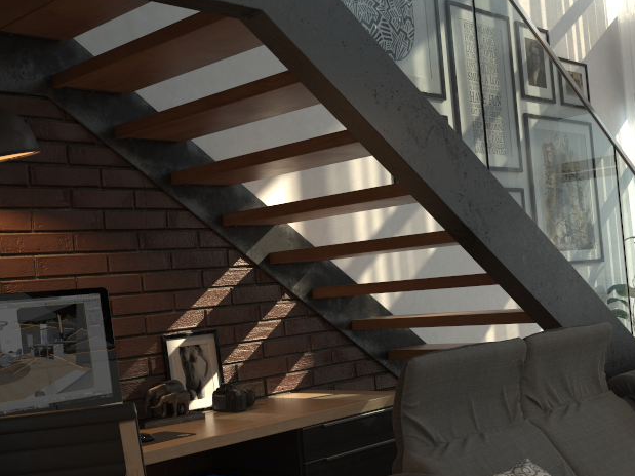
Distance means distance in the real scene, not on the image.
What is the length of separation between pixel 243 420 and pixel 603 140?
205 cm

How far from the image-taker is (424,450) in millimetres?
2716

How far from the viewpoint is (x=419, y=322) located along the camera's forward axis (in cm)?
416

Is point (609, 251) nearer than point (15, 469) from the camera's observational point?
No

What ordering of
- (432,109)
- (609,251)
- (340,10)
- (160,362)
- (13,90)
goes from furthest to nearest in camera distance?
1. (609,251)
2. (160,362)
3. (13,90)
4. (432,109)
5. (340,10)

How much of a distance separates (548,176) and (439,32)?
83 cm

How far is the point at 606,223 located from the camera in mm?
4019

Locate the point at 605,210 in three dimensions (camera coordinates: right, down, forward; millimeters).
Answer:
(1291, -122, 4023)

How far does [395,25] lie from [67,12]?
111cm

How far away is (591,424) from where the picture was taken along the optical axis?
326cm

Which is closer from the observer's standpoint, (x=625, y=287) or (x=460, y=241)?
(x=460, y=241)

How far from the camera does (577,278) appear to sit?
3.70 metres

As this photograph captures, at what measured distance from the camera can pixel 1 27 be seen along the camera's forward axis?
3.23 m

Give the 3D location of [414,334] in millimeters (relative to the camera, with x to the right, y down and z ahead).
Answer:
(517, 514, 4793)

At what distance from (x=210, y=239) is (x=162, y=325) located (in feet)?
1.45

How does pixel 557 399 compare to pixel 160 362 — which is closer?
pixel 557 399

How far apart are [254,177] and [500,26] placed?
1157 mm

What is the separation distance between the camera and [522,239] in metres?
3.43

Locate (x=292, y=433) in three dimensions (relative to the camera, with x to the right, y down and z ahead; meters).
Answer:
(-0.09, 0.73, 3.38)

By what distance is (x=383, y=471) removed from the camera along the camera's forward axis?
3.64 meters

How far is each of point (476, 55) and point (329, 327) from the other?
1.57 metres

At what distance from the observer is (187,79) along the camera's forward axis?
3.90 m

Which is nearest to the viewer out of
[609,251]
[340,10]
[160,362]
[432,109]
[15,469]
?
[15,469]
